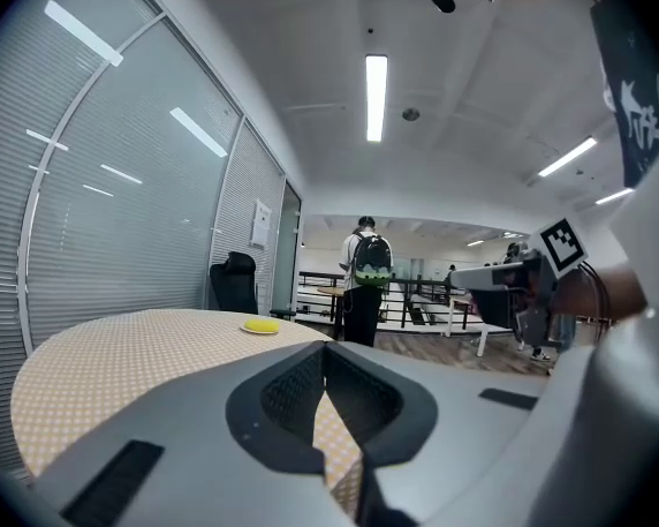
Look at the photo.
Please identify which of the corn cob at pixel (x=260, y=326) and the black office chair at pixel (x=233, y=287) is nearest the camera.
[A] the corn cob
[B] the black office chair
[A] the corn cob
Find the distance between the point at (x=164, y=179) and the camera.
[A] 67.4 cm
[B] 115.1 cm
[A] 67.4 cm
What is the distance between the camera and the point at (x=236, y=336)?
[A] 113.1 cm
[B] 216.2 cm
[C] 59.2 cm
[C] 59.2 cm
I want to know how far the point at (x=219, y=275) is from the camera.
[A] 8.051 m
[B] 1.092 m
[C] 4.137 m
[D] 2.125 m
[B] 1.092 m
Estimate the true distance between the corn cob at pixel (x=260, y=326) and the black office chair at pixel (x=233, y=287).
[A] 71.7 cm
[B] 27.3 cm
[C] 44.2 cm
[A] 71.7 cm
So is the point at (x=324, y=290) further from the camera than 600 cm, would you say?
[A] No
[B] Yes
[A] No
